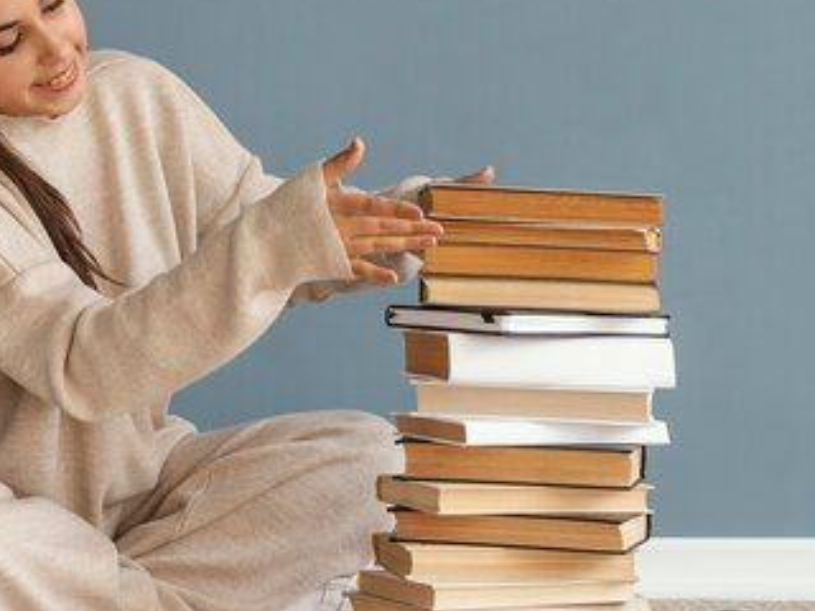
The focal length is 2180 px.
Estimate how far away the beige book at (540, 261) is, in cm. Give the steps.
Edges: (424, 259), (659, 267)
Physical size ~ 19.6 cm
Apparent size = sqrt((659 - 424)**2 + (267 - 259)**2) = 235 px
Distance = focal length * physical size / apparent size = 2180 * 19.6 / 235 = 181.8 cm
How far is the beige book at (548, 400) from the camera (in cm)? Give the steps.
Edges: (413, 397), (654, 408)
Physical size ~ 20.2 cm
Apparent size = sqrt((654 - 413)**2 + (408 - 397)**2) = 241 px
Distance = focal length * physical size / apparent size = 2180 * 20.2 / 241 = 182.7 cm
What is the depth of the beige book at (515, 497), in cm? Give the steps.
Edges: (379, 495), (648, 502)
Physical size ~ 22.6 cm
Apparent size = sqrt((648 - 379)**2 + (502 - 495)**2) = 269 px
Distance = focal length * physical size / apparent size = 2180 * 22.6 / 269 = 183.2 cm
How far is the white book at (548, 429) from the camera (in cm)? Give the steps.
Edges: (397, 429), (670, 436)
Physical size ~ 22.9 cm
Apparent size = sqrt((670 - 397)**2 + (436 - 429)**2) = 273 px
Distance = focal length * physical size / apparent size = 2180 * 22.9 / 273 = 182.9 cm
